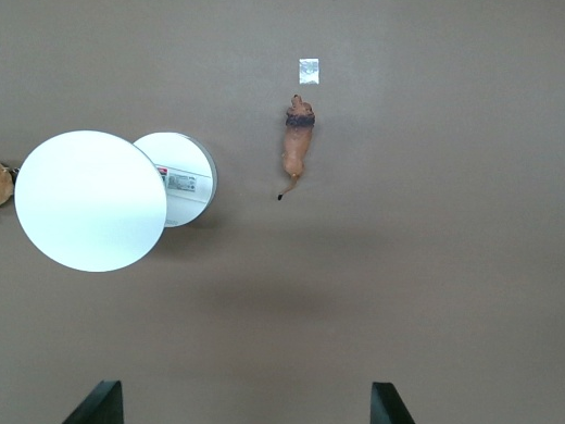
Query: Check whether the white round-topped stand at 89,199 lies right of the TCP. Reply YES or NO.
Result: NO
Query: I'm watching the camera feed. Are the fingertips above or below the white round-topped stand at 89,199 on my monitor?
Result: below
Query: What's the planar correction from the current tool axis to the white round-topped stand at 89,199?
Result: left by 5.5 inches, up by 2.9 inches
